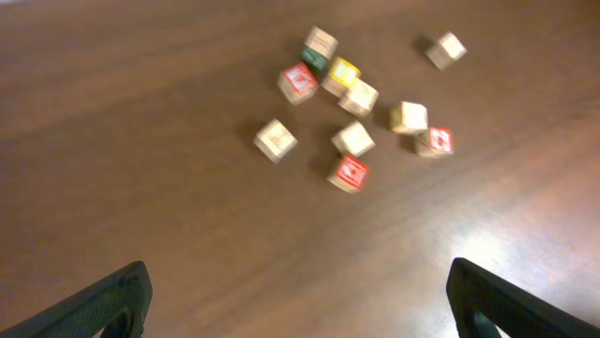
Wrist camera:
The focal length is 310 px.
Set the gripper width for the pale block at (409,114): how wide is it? Approximately 4.4 cm.
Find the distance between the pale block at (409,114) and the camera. Approximately 38.0 cm.
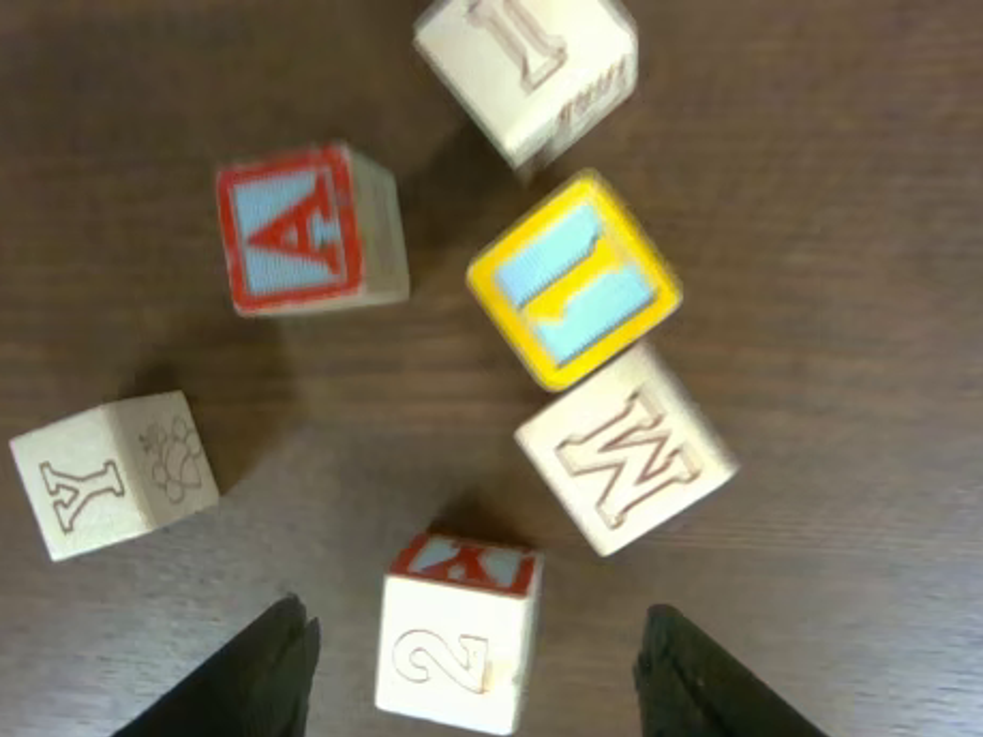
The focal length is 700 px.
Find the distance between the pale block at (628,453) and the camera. Approximately 13.1 cm.
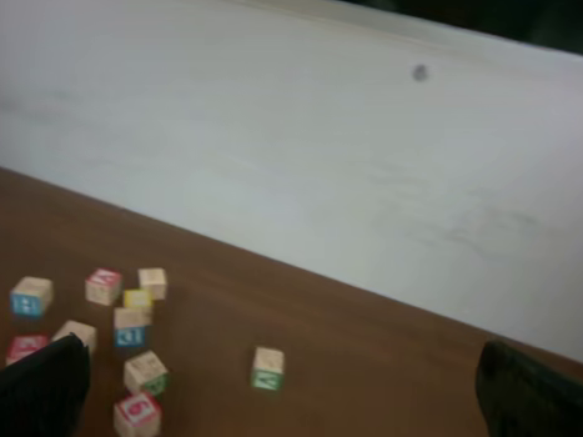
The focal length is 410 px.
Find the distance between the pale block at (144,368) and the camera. Approximately 39.7 cm.
